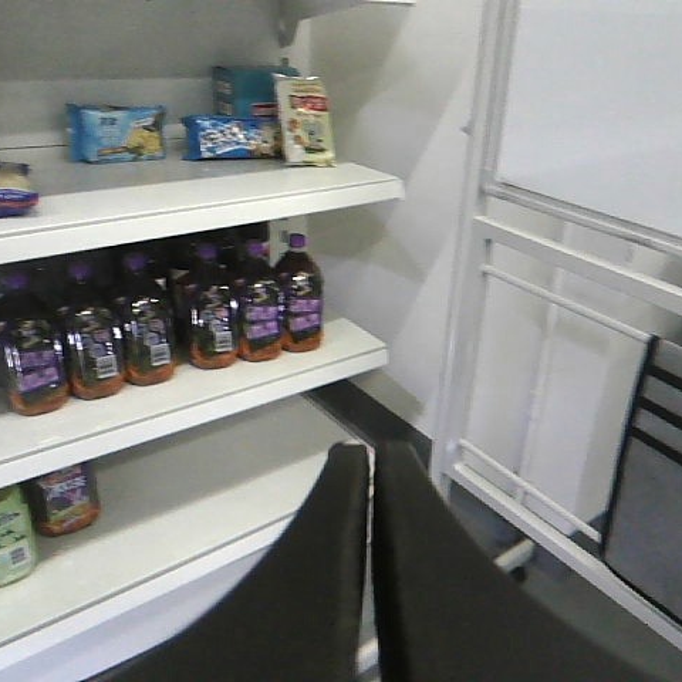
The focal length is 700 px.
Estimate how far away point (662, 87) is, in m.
0.64
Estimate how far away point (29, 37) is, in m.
1.05
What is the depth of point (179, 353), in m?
1.16
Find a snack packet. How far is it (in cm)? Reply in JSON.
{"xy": [303, 100], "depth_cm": 117.1}
